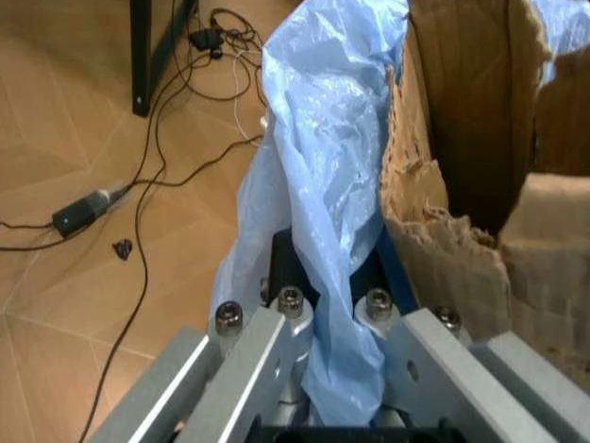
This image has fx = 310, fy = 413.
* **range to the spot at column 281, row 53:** 3.8 inches
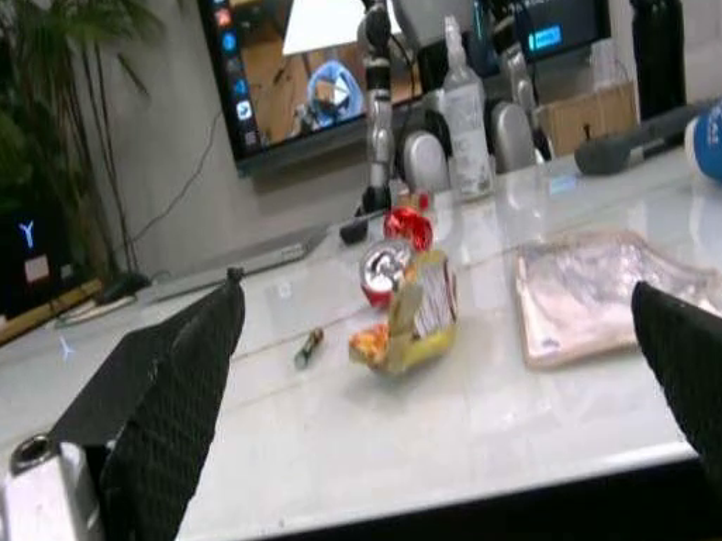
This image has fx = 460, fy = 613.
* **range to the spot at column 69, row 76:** 95.6 inches
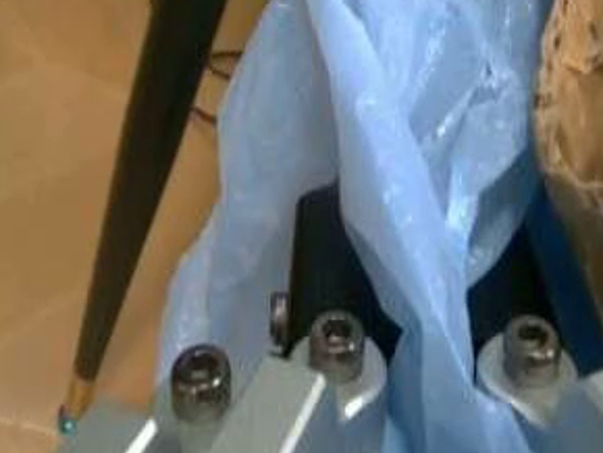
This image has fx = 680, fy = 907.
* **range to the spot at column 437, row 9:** 4.0 inches
